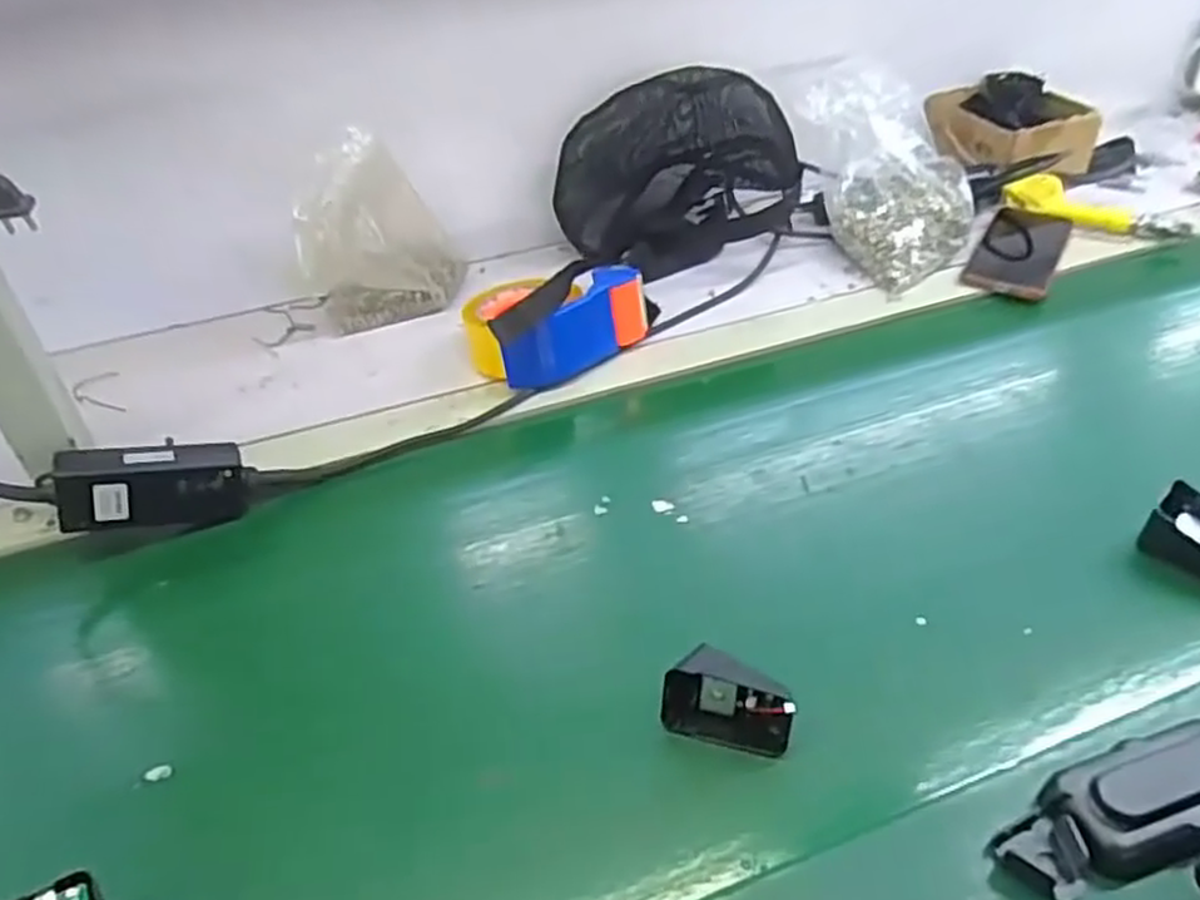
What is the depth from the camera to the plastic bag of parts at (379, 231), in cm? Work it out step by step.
Opposite edges: (321, 153), (435, 313)
Physical span across the view ≈ 18.2 cm
Apparent span = √((435 − 321)² + (313 − 153)²) = 196 px
Focal length ≈ 860 px
Distance = focal length × physical span ÷ apparent span = 860 × 18.2 ÷ 196 = 79.9 cm
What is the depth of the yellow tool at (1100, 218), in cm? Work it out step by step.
Opposite edges: (1003, 188), (1199, 228)
Physical span across the view ≈ 21.1 cm
Apparent span = √((1199 − 1003)² + (228 − 188)²) = 200 px
Distance = focal length × physical span ÷ apparent span = 860 × 21.1 ÷ 200 = 90.7 cm
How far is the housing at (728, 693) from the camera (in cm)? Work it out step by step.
Opposite edges: (663, 680), (795, 714)
Physical span across the view ≈ 7.4 cm
Apparent span = √((795 − 663)² + (714 − 680)²) = 136 px
Distance = focal length × physical span ÷ apparent span = 860 × 7.4 ÷ 136 = 46.8 cm
